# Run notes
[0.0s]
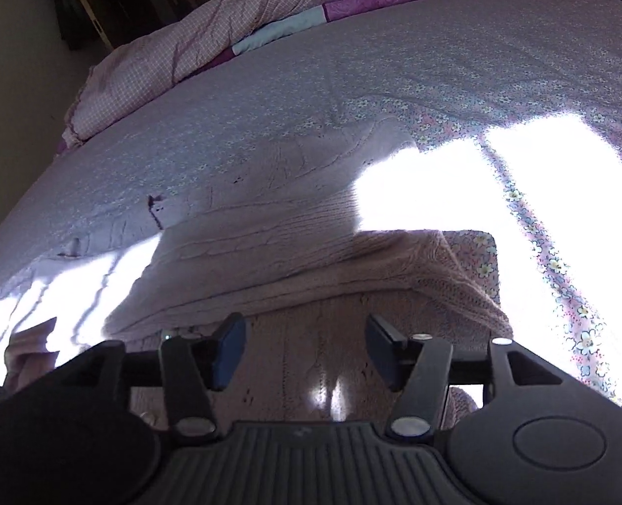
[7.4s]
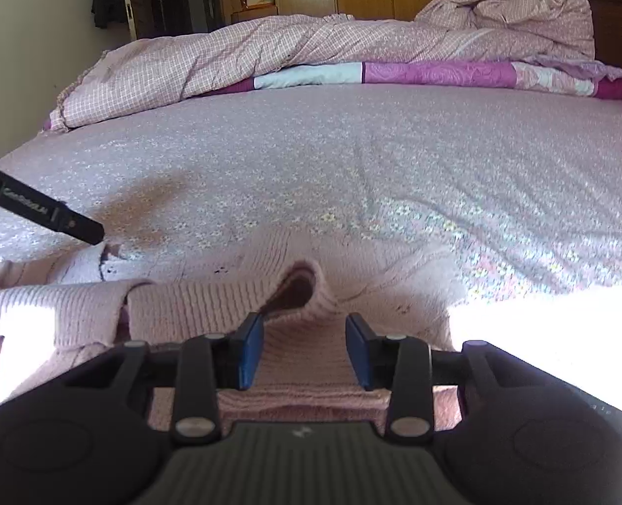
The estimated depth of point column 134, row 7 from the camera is 1975 mm.
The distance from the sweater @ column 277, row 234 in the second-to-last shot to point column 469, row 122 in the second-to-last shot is 198 mm.
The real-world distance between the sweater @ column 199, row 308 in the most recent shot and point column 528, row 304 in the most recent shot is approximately 204 mm.
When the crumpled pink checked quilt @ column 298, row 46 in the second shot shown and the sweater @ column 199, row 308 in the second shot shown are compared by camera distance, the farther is the crumpled pink checked quilt.
